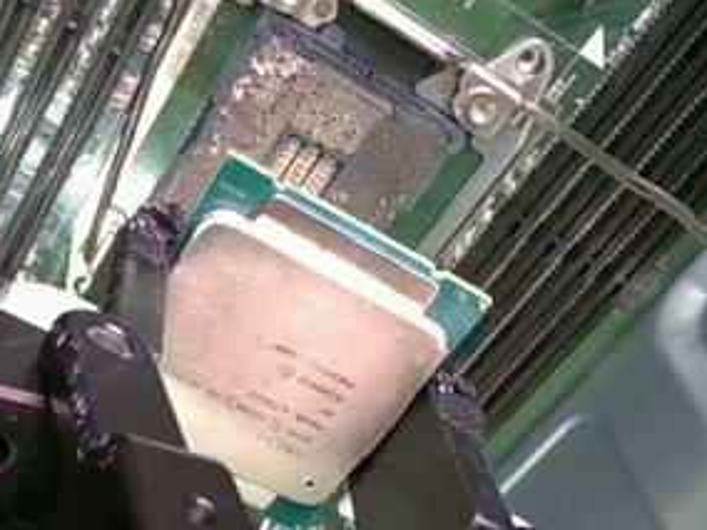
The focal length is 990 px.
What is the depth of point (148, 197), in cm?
21.9
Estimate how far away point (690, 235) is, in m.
0.224
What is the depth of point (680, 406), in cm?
21.7
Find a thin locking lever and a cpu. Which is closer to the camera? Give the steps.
Thin locking lever: pixel (628, 182), depth ≈ 21.5 cm
Cpu: pixel (307, 369), depth ≈ 14.7 cm
Comparison: 14.7 < 21.5
Closer: cpu
